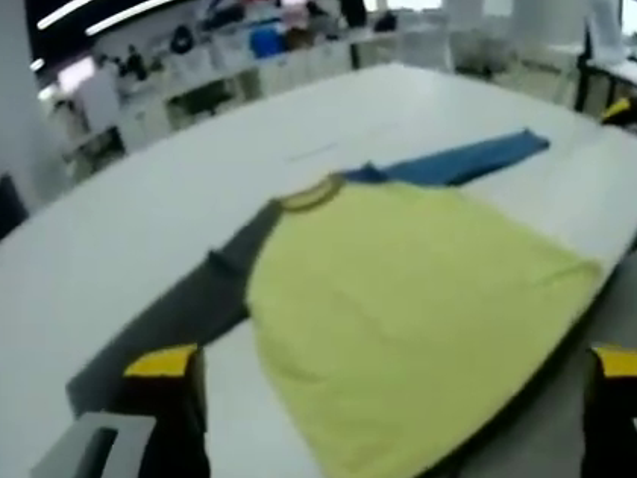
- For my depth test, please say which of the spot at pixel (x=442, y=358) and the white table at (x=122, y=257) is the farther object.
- The white table at (x=122, y=257), by depth.
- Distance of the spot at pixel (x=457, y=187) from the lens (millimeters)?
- Close to 467 mm.
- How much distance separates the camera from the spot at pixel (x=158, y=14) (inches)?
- Around 186.8 in.
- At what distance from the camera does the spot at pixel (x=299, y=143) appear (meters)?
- About 0.722 m from the camera.
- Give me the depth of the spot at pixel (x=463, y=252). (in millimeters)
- The spot at pixel (x=463, y=252) sits about 362 mm away.
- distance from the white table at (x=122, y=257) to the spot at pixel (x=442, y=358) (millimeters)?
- Roughly 550 mm.
